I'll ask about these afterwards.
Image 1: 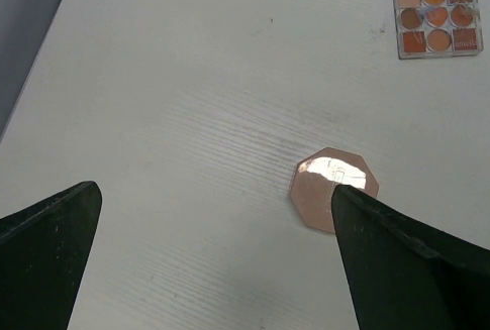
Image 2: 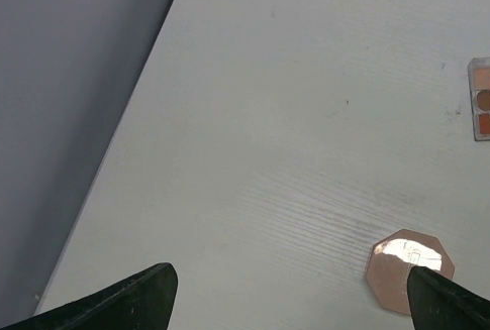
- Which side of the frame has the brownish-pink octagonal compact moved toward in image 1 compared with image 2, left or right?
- Left.
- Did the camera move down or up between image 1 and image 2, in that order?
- Up.
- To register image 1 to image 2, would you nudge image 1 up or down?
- Down.
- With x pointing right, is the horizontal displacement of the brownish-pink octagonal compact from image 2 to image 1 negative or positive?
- Negative.
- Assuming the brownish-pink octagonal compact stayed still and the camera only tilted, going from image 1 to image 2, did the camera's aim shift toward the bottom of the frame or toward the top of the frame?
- Toward the top of the frame.
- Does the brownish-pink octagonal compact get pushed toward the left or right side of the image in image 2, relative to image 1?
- Right.
